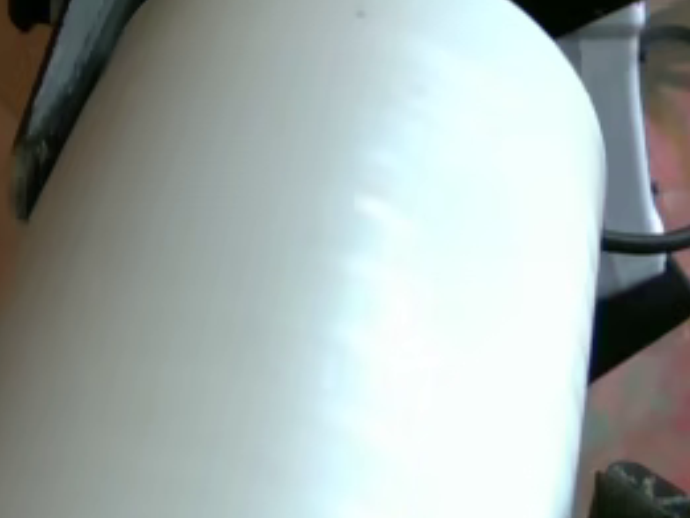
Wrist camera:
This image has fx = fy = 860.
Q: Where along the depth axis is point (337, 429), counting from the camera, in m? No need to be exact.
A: Around 0.07 meters
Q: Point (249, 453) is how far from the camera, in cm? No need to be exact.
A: Around 7 centimeters
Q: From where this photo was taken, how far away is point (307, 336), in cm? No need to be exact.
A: Around 8 centimeters
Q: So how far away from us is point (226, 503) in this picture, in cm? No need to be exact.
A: Around 7 centimeters
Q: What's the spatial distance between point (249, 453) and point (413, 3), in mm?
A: Around 55 millimeters
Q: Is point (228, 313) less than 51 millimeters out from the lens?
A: No
